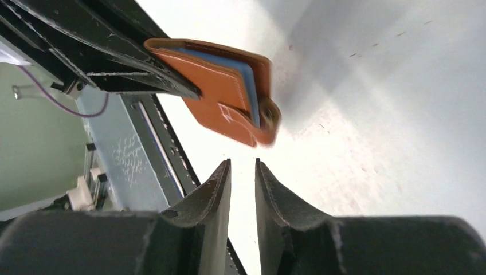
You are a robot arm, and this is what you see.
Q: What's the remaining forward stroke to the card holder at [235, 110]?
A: Looks like 0.047 metres.
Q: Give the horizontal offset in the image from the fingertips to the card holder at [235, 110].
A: Roughly 0.005 metres left for the card holder at [235, 110].
